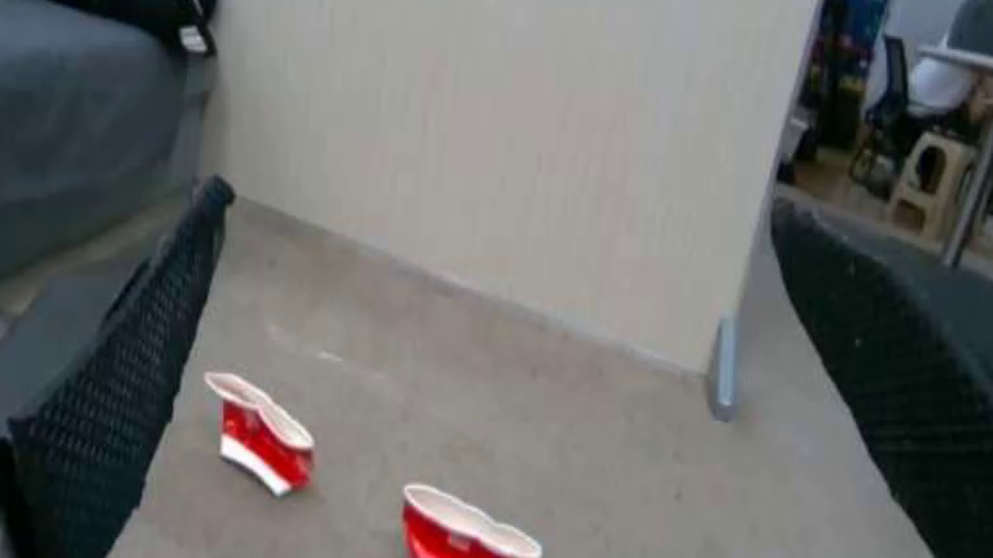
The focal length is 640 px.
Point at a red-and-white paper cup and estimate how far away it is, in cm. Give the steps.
Position in the image: (267, 441)
Edge pixels: (233, 462), (274, 402)
Size in the image = √((274 - 233)² + (462 - 402)²) = 73 px
True size ≈ 8.9 cm
Depth = focal length · true size / size in the image = 640 · 8.9 / 73 = 78.0 cm
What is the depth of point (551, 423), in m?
1.047
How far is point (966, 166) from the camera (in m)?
3.723
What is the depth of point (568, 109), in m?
1.290
